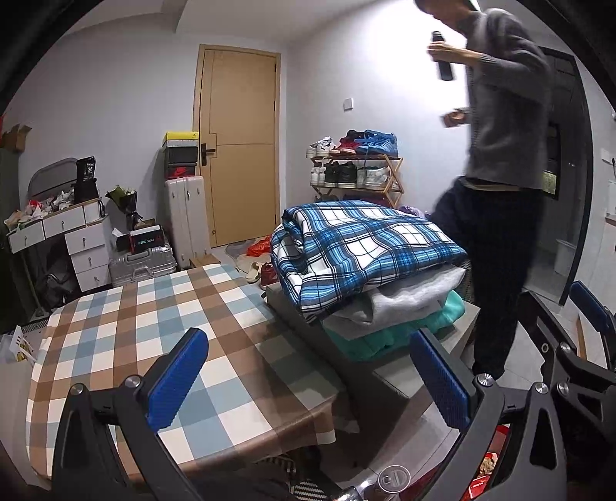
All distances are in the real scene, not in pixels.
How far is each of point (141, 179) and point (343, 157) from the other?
160.4cm

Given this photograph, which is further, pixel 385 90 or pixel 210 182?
pixel 210 182

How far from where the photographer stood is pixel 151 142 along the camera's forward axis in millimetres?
1460

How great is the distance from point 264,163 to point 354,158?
116.0 centimetres

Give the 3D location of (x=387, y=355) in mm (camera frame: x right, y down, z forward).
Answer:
(114, 135, 311)

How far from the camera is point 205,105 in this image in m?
1.605

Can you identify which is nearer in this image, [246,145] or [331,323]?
[331,323]

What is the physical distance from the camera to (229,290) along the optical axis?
0.634 meters

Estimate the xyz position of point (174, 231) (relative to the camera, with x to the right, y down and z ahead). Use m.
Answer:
(-0.912, -0.210, 1.434)

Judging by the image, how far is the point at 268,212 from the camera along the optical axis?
240.2cm

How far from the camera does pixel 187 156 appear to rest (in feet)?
4.647

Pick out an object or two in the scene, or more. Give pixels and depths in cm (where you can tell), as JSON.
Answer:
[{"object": "blue plaid garment", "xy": [358, 247], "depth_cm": 27.6}, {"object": "grey sweater", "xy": [501, 127]}, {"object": "checked tablecloth", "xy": [127, 328], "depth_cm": 42.7}, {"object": "dark bottle", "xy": [442, 66]}, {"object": "grey box", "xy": [389, 370], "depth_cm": 28.6}]

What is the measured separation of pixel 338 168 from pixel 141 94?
70.00 inches

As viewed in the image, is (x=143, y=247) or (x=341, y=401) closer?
(x=341, y=401)

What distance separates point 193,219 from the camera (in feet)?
4.928

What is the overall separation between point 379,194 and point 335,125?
792mm

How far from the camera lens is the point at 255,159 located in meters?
2.105

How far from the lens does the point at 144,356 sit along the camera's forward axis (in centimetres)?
35.7
